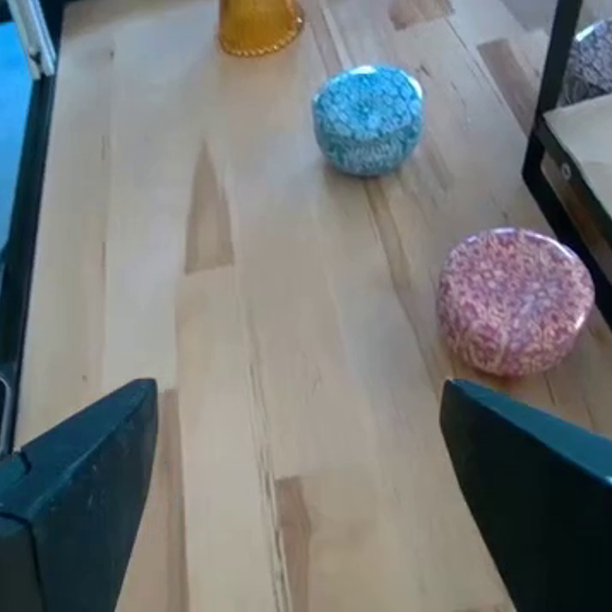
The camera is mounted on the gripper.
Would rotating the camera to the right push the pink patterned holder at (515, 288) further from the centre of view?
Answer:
no
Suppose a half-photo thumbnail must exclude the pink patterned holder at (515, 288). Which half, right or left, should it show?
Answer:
left
